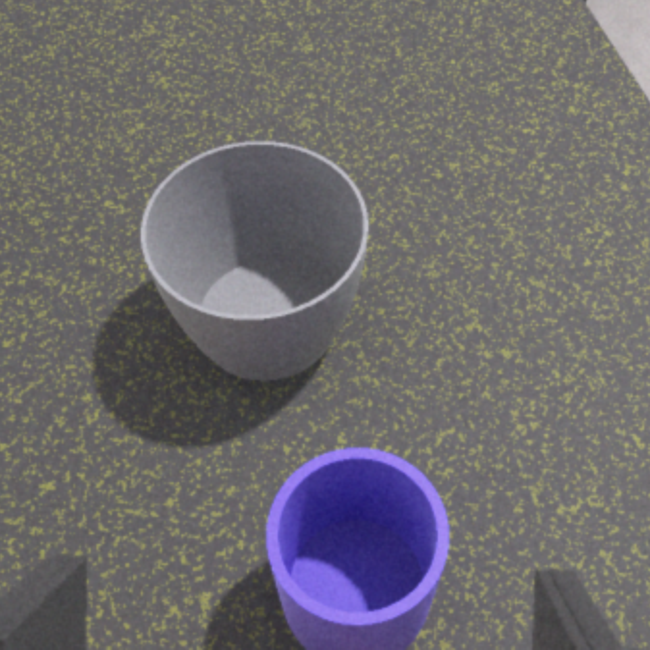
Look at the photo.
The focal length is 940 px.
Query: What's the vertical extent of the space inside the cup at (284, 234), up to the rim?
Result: roughly 0.067 m
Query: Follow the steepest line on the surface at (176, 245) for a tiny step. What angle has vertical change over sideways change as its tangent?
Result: roughly 80°
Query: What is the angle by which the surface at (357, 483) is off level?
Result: roughly 89°
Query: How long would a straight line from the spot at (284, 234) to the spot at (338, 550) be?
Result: roughly 0.150 m
